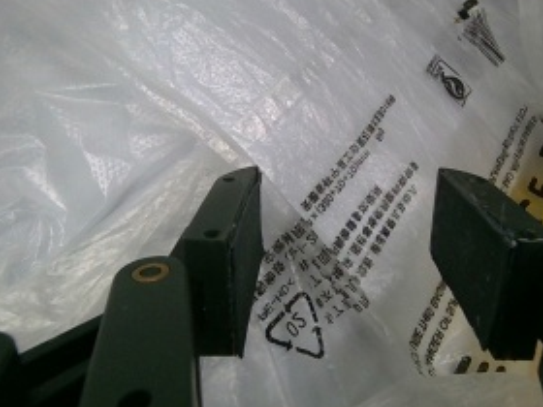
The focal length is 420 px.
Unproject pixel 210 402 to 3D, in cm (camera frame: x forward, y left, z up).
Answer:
(9.8, 1.4, -4.5)

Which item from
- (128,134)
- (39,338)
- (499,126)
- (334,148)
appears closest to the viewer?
(39,338)

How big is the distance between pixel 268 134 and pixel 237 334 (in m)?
0.071

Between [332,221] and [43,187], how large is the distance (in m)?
0.078

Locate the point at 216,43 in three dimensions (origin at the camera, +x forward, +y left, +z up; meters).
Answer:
(0.133, 0.017, 0.050)

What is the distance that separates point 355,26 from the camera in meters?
0.156

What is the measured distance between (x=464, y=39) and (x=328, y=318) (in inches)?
5.36

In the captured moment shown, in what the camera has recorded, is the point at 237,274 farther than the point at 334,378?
No

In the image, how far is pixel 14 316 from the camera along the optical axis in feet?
0.313

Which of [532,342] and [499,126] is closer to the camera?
[532,342]

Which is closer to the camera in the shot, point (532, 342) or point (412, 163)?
point (532, 342)

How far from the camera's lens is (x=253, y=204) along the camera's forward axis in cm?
9.1

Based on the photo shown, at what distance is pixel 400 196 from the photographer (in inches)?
5.57

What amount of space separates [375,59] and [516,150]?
0.073 m

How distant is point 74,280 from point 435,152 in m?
0.124

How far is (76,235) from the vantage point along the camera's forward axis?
0.105 metres

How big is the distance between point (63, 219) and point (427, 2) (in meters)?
0.162

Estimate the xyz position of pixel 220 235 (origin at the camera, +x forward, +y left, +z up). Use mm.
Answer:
(73, 9, -5)

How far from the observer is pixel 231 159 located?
124mm

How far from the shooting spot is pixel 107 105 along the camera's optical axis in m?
0.116

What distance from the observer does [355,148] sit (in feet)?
0.461

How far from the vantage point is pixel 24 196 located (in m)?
0.104

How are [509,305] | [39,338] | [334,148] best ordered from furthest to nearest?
[334,148], [39,338], [509,305]
